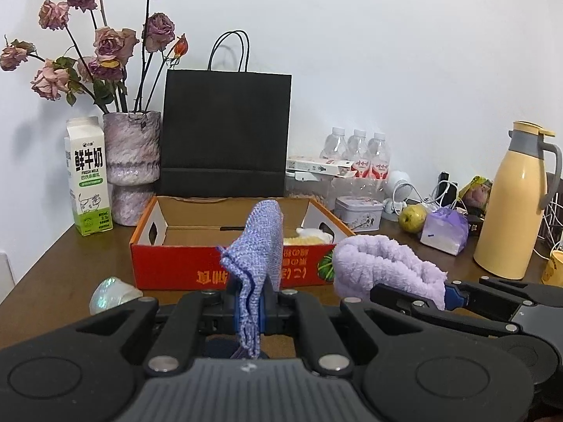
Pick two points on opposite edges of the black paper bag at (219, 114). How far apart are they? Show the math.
True size ≈ 24.7 cm
Edge pixels: (163, 111), (288, 119)
Apparent size = sqrt((288 - 163)^2 + (119 - 111)^2) = 125 px
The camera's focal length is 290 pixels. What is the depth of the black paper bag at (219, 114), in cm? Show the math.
Distance = focal length * true size / apparent size = 290 * 24.7 / 125 = 57.3 cm
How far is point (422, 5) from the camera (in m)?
0.604
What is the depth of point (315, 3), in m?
0.589
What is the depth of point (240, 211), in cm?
59.6
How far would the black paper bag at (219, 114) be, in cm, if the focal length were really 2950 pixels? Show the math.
Distance = focal length * true size / apparent size = 2950 * 24.7 / 125 = 582.9 cm
